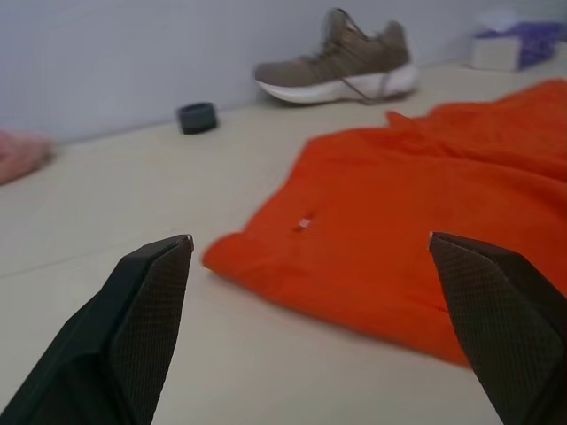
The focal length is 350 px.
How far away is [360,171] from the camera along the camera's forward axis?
1.123 ft

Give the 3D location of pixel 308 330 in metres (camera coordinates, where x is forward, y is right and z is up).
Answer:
(0.199, 0.014, -0.066)

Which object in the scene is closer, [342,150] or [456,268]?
[456,268]

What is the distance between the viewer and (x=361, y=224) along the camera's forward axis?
271 mm

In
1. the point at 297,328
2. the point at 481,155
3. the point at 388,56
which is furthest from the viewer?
the point at 388,56

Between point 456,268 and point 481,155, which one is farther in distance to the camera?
point 481,155

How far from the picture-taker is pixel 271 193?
1.151 ft

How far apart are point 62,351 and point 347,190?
0.278 meters

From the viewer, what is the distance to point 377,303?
194 millimetres

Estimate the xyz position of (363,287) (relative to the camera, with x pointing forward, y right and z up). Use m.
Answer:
(0.208, 0.047, -0.043)

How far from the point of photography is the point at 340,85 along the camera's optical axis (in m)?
0.574

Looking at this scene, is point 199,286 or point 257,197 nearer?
point 199,286

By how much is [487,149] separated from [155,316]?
14.18 inches

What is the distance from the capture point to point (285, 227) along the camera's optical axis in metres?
0.285

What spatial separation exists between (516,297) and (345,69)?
55.7cm

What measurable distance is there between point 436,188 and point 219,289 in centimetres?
19.6

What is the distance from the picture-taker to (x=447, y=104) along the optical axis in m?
0.465

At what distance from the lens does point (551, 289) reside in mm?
66

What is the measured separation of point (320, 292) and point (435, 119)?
33.1cm

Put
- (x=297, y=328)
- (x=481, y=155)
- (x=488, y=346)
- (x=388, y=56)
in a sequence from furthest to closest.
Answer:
(x=388, y=56), (x=481, y=155), (x=297, y=328), (x=488, y=346)

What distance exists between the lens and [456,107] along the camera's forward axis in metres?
0.450

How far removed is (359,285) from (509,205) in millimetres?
141

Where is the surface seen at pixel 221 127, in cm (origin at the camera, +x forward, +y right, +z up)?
(56.6, -10.0, 14.1)
